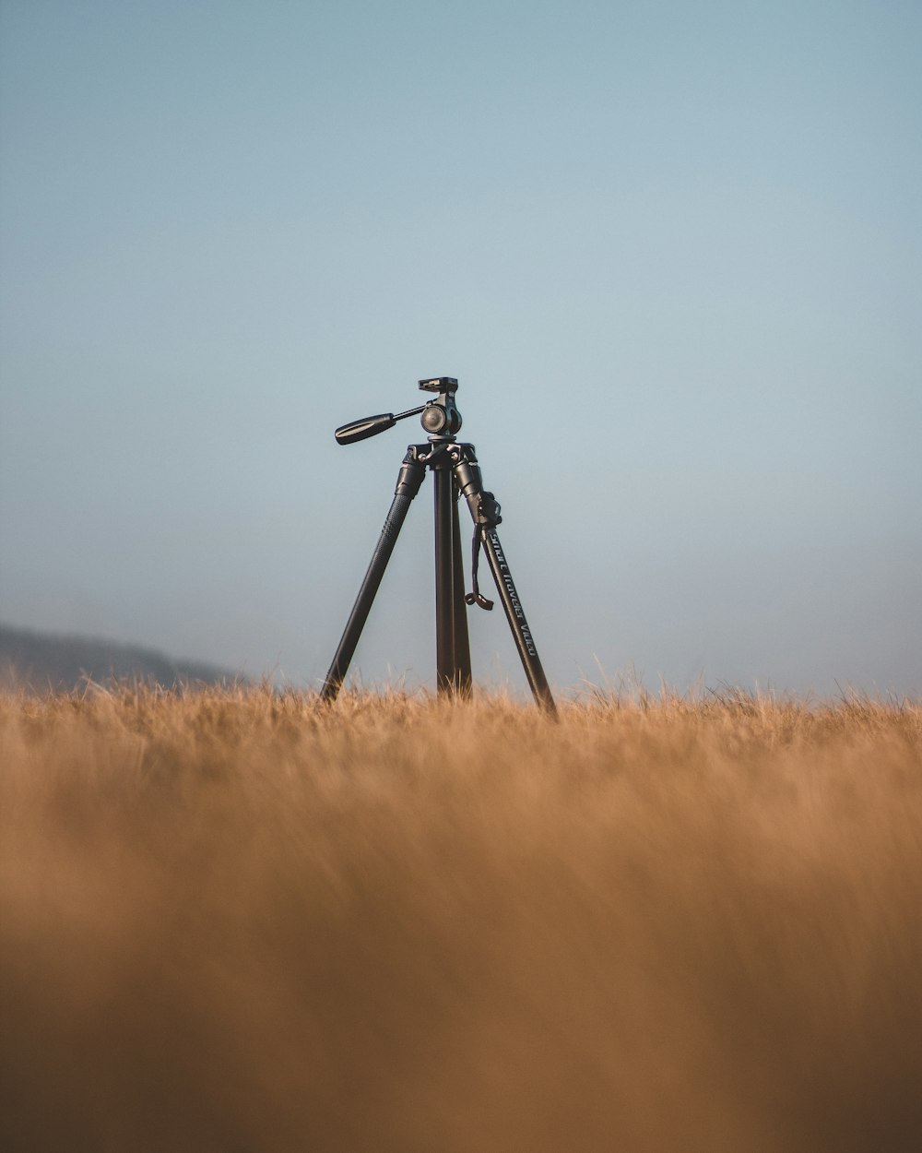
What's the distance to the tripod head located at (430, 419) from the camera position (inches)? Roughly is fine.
about 112 in

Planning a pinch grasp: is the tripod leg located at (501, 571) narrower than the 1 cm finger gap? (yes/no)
no

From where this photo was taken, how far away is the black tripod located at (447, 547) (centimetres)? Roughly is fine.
about 286 cm

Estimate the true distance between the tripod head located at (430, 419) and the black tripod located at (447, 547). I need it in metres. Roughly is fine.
about 0.26 m

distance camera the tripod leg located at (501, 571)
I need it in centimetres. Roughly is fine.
about 279 cm

